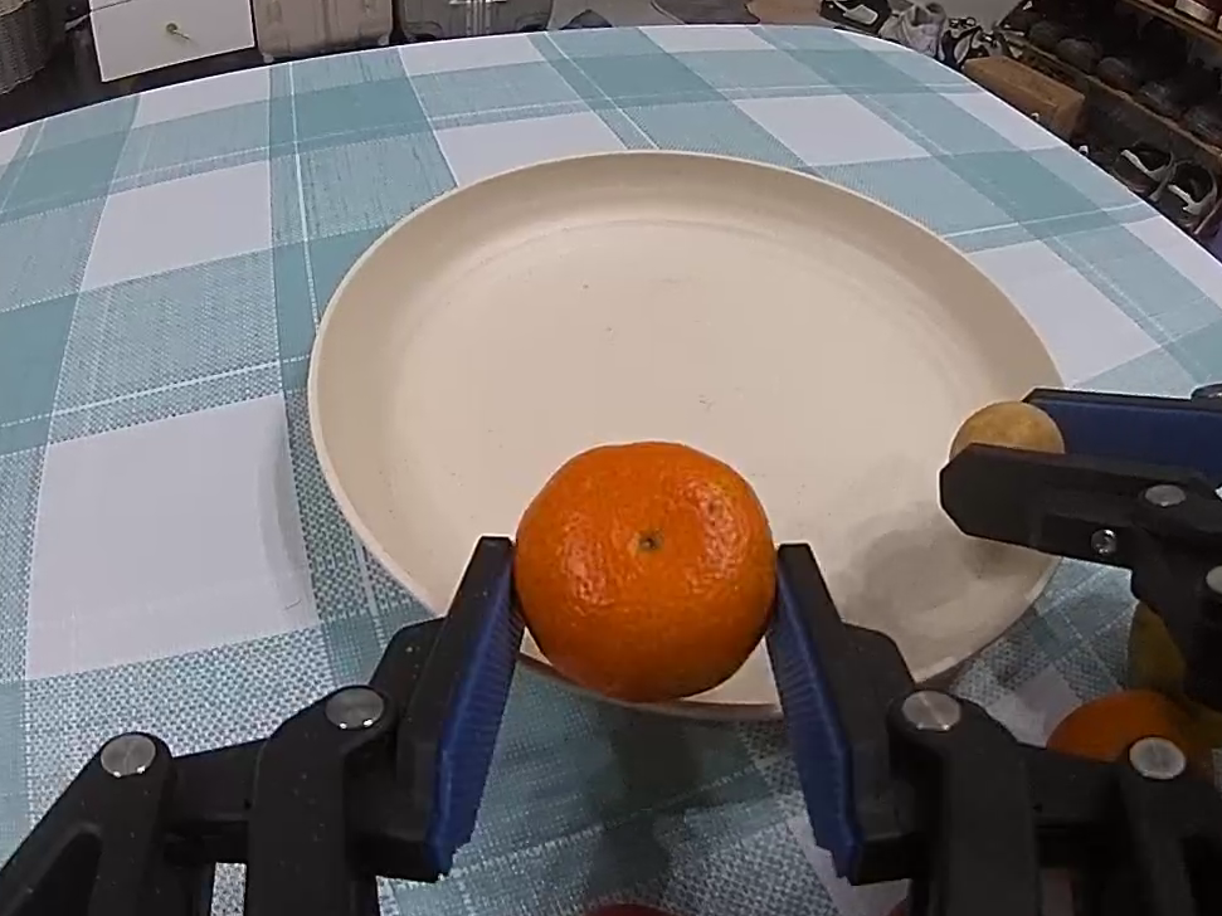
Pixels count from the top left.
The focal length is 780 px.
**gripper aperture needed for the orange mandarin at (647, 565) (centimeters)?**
3.7 cm, roughly.

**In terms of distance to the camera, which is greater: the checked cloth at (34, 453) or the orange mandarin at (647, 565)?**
The checked cloth is further.

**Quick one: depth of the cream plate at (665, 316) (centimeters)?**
Its depth is about 26.7 cm.

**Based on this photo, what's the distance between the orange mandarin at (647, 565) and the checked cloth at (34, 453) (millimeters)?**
~227 mm

